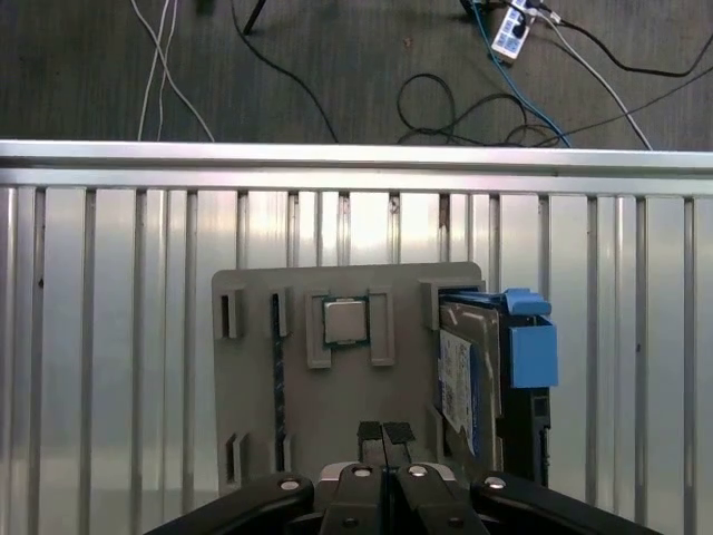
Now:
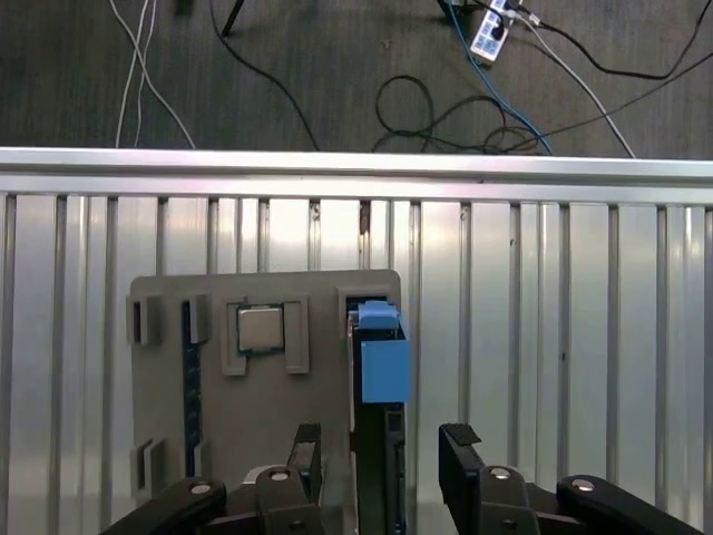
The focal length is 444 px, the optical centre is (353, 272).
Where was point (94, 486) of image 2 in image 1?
[175, 480]
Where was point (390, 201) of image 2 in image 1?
[469, 194]
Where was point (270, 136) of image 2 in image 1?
[291, 134]
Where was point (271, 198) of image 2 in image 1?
[351, 192]
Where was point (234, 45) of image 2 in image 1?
[255, 43]
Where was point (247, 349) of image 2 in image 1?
[333, 342]
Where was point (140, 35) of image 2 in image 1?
[162, 33]
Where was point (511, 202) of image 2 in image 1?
[588, 195]
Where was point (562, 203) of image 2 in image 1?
[638, 196]
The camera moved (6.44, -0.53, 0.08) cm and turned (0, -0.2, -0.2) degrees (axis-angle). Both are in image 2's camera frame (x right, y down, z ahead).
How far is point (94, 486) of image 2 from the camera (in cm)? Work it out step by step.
Match in image 1: (175, 480)
Lens distortion: small
Corrected for the turn = (175, 480) rotated by (0, 0.2, 0.2) degrees = (176, 479)
Shift in x = 176 - 94 = 82 px
Pixels from centre = 176 - 353 = -177 px
Depth = (focal length × move right - pixels from centre × move ahead) / shift = (444 × 6.44 - (-177) × 0.08) / 82 = (2859.36 - (-14.16)) / 82 = 2873.52 / 82 = 35.0 cm
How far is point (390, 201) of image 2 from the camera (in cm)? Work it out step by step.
Match in image 1: (469, 194)
Lens distortion: small
Corrected for the turn = (469, 194) rotated by (0, 0.2, 0.2) degrees = (471, 194)
Shift in x = 471 - 390 = 81 px
Pixels from centre = 471 - 353 = 118 px
Depth = (focal length × move right - pixels from centre × move ahead) / shift = (444 × 6.44 - 118 × 0.08) / 81 = (2859.36 - 9.44) / 81 = 2849.92 / 81 = 35.2 cm
